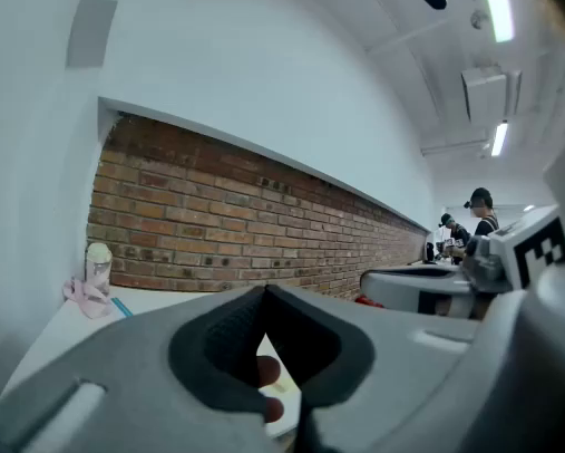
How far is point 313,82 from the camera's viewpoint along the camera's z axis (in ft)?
2.495

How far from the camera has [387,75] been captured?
60.45 inches

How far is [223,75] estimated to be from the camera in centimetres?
47.4

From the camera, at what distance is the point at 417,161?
2.396 metres

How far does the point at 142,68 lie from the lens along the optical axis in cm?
29.7

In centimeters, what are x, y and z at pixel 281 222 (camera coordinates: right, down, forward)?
(-0.6, -2.1, 91.6)

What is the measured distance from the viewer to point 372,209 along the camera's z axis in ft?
5.305

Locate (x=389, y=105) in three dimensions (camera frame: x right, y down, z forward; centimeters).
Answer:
(130.2, -137.1, 152.7)

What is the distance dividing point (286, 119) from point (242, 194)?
0.408 meters

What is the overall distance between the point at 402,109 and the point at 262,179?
2.678 meters

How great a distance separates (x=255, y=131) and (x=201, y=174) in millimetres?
291

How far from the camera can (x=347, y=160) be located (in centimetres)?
99.7

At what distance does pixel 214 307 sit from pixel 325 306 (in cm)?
5.6

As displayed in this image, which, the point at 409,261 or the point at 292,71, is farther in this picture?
the point at 409,261

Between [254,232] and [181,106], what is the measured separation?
621 millimetres

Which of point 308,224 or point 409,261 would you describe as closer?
point 308,224

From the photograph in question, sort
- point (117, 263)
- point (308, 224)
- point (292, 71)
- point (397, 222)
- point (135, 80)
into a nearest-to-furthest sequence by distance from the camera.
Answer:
point (135, 80) → point (117, 263) → point (292, 71) → point (308, 224) → point (397, 222)

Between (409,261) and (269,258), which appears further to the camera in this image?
(409,261)

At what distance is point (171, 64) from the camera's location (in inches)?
13.79

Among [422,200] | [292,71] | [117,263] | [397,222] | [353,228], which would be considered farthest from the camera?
[422,200]

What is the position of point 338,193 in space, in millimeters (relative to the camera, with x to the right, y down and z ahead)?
(418, -239, 1219)

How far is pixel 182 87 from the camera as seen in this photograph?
1.311 ft

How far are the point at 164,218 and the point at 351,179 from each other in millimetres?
1069
